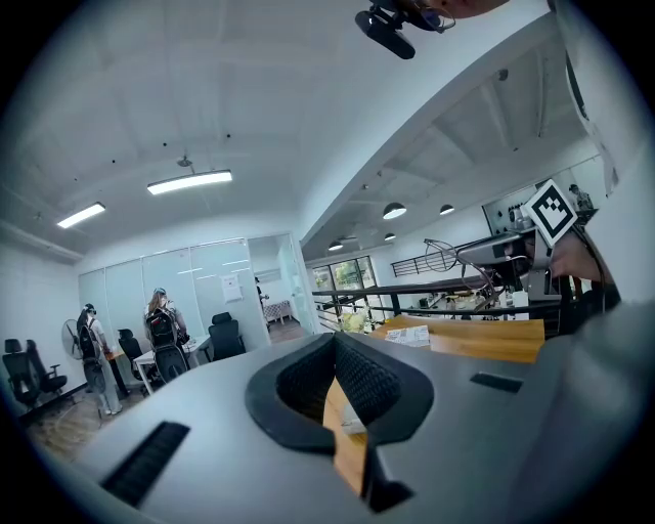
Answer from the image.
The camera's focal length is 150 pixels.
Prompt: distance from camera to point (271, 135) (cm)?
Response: 207.7 cm.

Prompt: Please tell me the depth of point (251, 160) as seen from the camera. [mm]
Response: Maybe 2369 mm.

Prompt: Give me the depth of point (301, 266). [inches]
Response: That's 126.8 in.

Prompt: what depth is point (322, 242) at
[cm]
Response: 634.2 cm or so.

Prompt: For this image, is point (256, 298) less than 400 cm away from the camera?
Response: Yes.

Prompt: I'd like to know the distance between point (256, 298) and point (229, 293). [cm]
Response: ~49.7 cm

